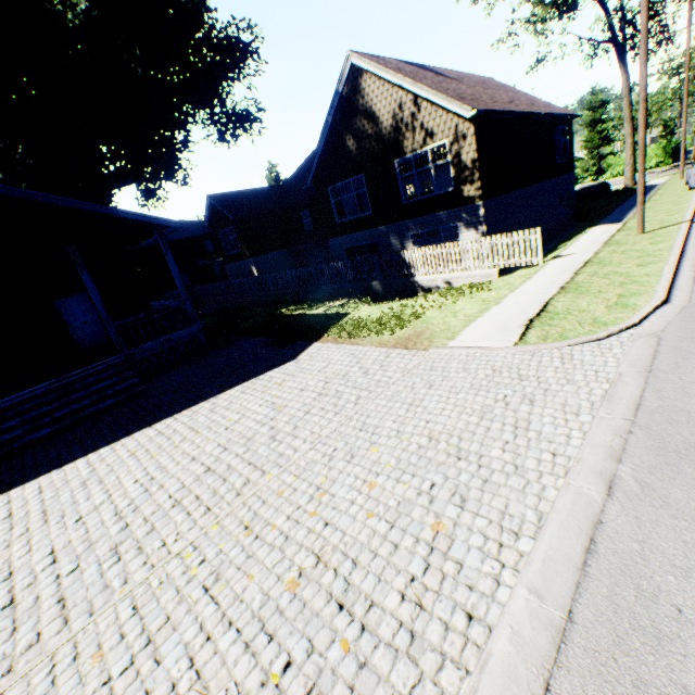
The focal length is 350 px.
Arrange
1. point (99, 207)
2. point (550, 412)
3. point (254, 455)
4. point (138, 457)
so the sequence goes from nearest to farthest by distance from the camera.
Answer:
1. point (550, 412)
2. point (254, 455)
3. point (138, 457)
4. point (99, 207)

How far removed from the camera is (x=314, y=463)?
501 centimetres

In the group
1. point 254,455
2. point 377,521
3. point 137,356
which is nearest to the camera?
point 377,521

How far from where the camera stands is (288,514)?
13.7 ft

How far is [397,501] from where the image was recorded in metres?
3.87

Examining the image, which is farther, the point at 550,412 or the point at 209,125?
the point at 209,125

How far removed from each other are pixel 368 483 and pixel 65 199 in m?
11.0

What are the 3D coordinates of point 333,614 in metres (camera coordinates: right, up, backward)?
(-0.11, -2.23, -2.91)

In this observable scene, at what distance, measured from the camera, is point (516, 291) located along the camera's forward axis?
994 cm

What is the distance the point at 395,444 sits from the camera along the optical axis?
487cm

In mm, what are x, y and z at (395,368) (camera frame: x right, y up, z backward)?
(1024, -449, -7367)

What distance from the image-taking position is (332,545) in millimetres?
3561

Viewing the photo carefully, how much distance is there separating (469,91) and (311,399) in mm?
18247

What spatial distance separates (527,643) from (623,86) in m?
38.8

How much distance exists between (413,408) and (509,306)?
4890mm

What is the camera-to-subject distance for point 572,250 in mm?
12898

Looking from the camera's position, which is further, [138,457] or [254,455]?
[138,457]

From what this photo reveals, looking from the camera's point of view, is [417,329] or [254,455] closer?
[254,455]

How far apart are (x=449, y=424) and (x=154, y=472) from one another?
16.2 feet

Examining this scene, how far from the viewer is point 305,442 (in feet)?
18.4

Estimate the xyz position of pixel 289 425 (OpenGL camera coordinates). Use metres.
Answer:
(-1.05, -1.40, -6.27)

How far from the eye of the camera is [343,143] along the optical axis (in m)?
18.7

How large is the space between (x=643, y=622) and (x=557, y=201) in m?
25.7
